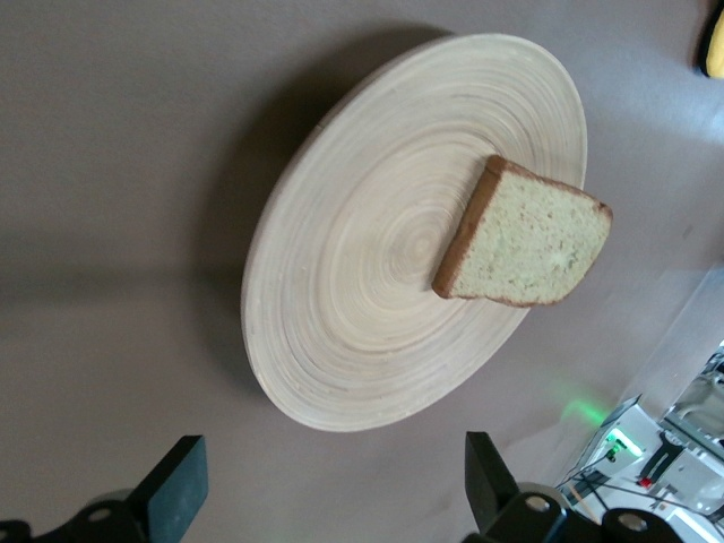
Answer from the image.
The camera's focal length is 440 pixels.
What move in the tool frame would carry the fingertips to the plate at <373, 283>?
1.6 centimeters right; 4.3 centimeters up; 16.4 centimeters forward
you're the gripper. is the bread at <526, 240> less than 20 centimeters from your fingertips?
Nope
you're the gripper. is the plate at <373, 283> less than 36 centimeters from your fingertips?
Yep
